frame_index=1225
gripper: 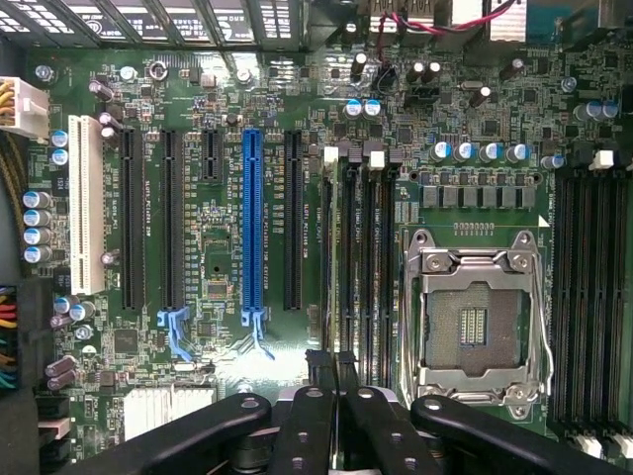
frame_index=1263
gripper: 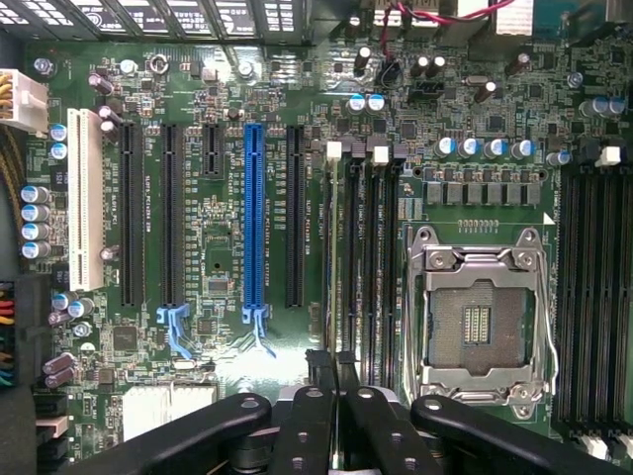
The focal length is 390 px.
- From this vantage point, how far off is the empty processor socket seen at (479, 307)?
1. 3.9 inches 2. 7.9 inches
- 2
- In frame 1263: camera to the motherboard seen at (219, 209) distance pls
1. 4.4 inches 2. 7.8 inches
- 2
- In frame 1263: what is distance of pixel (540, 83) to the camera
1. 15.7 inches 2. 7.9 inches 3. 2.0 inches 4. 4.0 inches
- 2
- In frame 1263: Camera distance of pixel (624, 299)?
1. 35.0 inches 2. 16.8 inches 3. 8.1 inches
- 3
